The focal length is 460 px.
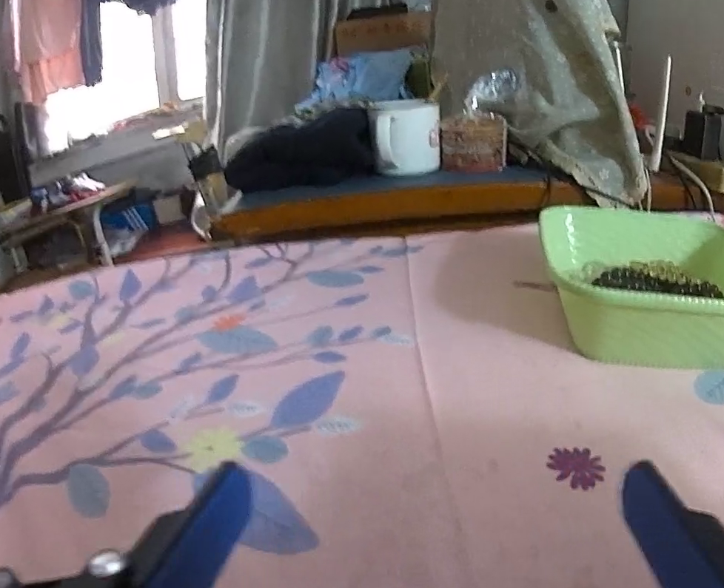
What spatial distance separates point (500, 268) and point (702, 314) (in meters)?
0.19

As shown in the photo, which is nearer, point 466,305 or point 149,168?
point 466,305

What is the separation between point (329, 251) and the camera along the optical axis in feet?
1.45

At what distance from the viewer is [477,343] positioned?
0.895 feet

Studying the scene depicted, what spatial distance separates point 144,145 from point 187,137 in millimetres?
733

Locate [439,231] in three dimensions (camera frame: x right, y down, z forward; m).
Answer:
(0.084, -0.070, 0.499)

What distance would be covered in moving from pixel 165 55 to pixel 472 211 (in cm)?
181.5

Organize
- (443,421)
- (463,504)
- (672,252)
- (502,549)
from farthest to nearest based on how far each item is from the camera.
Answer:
(672,252)
(443,421)
(463,504)
(502,549)

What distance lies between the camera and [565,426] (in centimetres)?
19.6

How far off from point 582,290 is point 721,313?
0.08 metres

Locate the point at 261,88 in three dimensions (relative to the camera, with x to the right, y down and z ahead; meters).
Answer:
(-0.380, -0.741, 1.504)

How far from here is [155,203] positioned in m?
1.84

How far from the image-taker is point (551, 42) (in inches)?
17.33

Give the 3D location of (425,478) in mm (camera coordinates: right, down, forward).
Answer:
(26, 79, 183)

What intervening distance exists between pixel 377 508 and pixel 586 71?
1.593 ft

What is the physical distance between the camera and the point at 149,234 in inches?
70.32

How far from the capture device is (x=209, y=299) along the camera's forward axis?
0.38 m

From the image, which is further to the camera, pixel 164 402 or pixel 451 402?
pixel 164 402

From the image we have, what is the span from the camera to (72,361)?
0.31 metres

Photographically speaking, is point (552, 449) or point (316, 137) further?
point (316, 137)

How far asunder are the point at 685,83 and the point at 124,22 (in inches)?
79.18

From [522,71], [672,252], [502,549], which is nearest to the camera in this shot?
[502,549]

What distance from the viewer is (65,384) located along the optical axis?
0.28 meters
